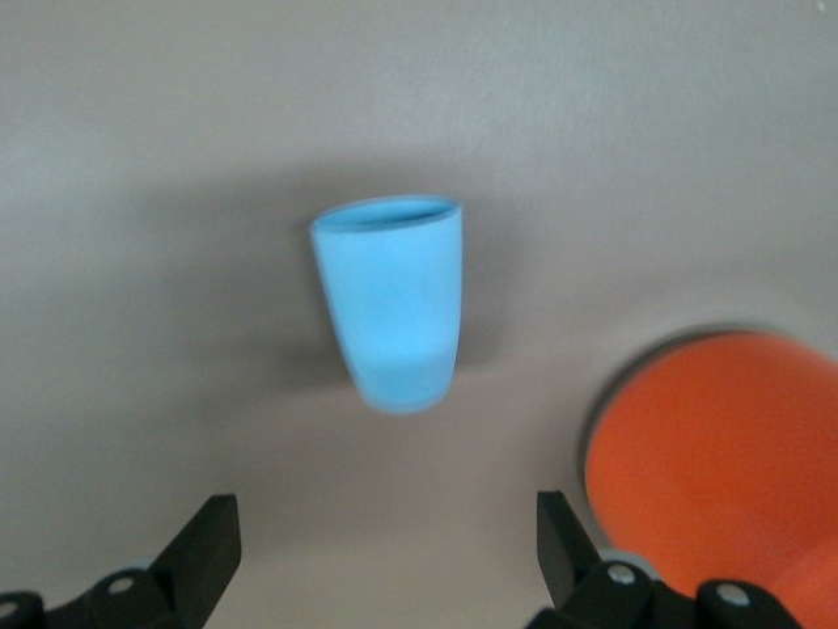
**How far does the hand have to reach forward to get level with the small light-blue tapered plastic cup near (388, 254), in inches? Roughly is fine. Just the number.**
3

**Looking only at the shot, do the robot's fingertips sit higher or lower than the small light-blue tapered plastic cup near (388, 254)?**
lower

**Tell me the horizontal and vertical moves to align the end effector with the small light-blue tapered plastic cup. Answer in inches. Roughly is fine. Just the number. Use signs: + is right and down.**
(0, -3)

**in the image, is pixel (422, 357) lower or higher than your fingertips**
higher

